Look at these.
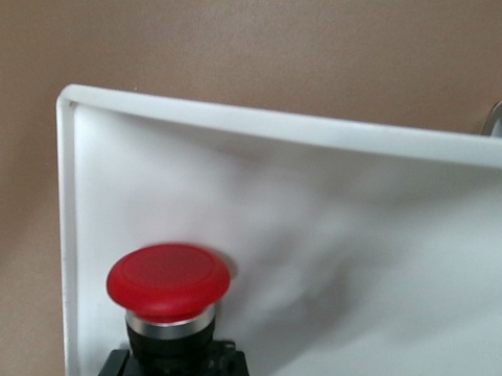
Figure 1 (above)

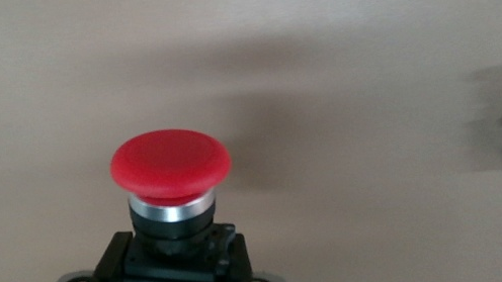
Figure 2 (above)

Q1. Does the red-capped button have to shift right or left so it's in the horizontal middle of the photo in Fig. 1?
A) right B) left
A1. A)

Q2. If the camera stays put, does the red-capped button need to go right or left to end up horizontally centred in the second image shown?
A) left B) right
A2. B)

